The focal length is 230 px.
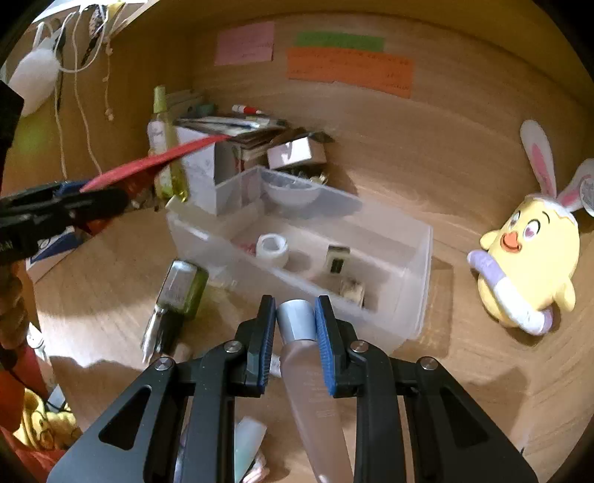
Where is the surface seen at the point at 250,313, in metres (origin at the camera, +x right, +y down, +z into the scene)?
(-0.043, 0.068, 0.227)

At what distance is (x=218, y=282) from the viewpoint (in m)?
0.252

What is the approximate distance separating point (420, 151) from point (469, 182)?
0.092 metres

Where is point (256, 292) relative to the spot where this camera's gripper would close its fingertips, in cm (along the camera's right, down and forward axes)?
(-3.4, 0.6, 8.3)

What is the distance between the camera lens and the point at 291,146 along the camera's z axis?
31.9 cm

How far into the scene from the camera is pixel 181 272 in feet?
0.670

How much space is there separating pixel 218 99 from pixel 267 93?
13.1cm

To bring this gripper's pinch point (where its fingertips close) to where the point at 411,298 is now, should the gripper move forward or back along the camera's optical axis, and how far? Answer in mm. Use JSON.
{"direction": "forward", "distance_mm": 60}

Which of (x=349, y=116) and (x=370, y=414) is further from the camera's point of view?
(x=349, y=116)

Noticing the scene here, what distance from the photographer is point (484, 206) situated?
10.31 inches

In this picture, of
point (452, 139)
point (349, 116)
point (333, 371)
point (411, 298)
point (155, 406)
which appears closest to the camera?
point (155, 406)

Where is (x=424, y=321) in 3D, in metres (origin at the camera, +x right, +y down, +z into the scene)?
(0.153, 0.085, 0.223)

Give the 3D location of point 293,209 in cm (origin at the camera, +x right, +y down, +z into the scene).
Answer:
(0.2, -5.5, 33.3)

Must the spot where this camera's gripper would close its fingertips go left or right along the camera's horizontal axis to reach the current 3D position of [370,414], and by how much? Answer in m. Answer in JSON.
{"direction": "right", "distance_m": 0.020}

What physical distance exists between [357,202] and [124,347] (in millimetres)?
317

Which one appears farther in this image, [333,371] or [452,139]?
[452,139]

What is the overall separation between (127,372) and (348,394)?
0.213 metres

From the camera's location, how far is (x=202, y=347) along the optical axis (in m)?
0.192

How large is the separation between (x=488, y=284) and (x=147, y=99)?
66.0 cm

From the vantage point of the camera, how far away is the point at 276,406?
6.15 inches

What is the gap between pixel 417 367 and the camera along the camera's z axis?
0.064 m

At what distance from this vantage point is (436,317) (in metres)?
0.226

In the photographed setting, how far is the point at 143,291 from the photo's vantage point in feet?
0.763

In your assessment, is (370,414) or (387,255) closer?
(370,414)

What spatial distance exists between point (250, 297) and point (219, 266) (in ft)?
0.143

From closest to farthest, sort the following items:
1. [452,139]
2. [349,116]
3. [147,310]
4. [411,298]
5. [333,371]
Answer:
1. [333,371]
2. [411,298]
3. [147,310]
4. [452,139]
5. [349,116]

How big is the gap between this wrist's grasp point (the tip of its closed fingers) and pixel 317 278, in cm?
14.2
